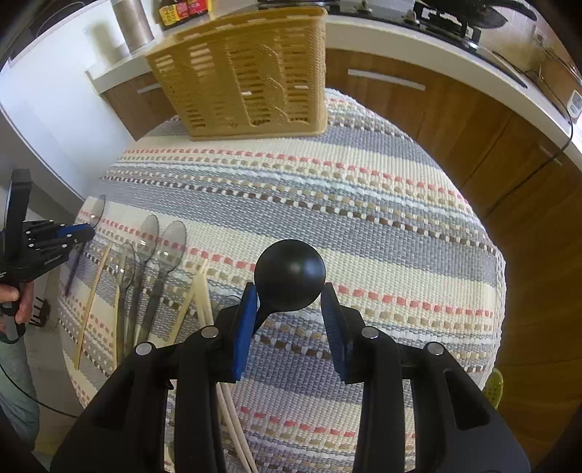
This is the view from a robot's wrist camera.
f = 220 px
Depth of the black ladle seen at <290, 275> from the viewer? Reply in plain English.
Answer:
That's 121 mm.
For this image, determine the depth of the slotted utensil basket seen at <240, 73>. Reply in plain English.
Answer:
169 mm from the camera.
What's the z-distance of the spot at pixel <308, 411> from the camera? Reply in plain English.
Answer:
Approximately 141 mm.
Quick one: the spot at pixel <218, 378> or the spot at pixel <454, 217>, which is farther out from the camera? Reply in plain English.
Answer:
The spot at pixel <454, 217> is the farther one.
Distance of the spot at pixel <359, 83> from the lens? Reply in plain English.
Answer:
320 mm, roughly.
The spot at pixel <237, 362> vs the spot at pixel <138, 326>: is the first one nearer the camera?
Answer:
yes
